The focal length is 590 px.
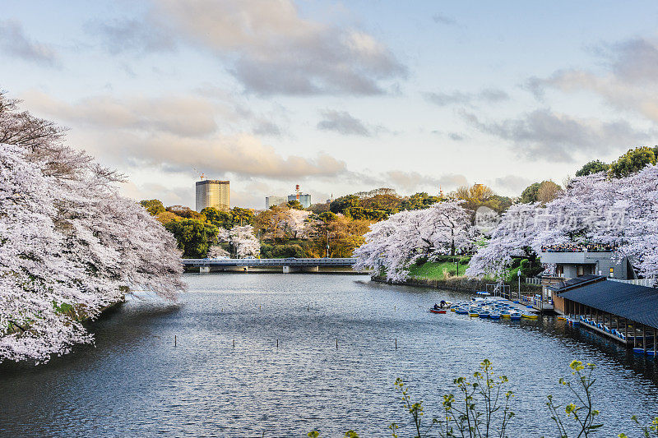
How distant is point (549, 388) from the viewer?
113 feet

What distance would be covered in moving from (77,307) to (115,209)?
934cm

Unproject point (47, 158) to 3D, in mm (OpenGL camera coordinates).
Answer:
(-22126, 4780, -46688)

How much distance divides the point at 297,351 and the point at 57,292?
19115mm

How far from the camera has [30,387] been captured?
1283 inches

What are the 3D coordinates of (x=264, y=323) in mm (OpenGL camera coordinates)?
(-6626, -10719, -61000)

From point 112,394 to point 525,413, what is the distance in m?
21.8

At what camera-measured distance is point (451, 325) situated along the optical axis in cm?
5869

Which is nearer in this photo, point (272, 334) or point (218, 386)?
point (218, 386)

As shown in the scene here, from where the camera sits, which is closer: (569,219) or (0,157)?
(0,157)

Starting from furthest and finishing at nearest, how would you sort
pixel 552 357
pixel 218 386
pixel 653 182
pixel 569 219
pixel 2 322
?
pixel 569 219 > pixel 653 182 > pixel 552 357 > pixel 218 386 > pixel 2 322

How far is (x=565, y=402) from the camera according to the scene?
104 feet

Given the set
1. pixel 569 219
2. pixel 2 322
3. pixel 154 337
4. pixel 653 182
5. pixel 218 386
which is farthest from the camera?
pixel 569 219

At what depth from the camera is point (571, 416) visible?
30031 mm

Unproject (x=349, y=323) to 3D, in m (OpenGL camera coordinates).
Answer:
(2.07, -10.72, -61.00)

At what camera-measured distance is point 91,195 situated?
5106 centimetres

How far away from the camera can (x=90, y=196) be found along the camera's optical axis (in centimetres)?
5081

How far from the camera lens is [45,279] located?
107 ft

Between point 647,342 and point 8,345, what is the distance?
42818 mm

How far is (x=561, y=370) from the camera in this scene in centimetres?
3869

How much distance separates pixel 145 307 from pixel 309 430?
52104mm

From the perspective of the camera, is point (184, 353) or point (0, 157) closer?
point (0, 157)

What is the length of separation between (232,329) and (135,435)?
101 feet
